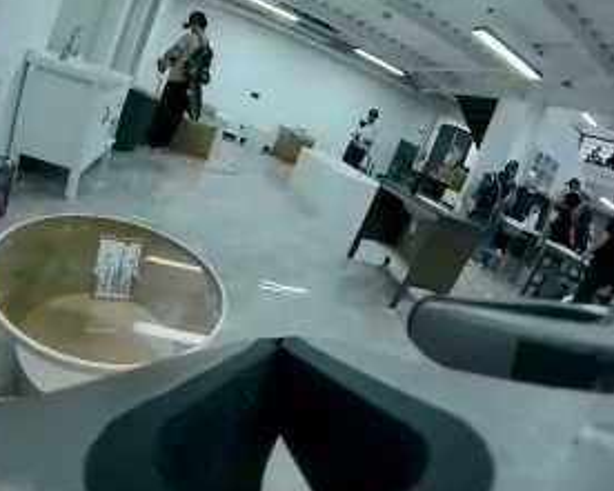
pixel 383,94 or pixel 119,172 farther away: pixel 383,94
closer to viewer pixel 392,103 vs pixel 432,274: pixel 432,274
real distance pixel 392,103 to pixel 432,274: 3.5 m
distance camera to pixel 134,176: 2.4 m
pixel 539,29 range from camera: 2.7 m
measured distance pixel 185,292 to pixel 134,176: 2.0 m
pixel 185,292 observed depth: 0.9 m
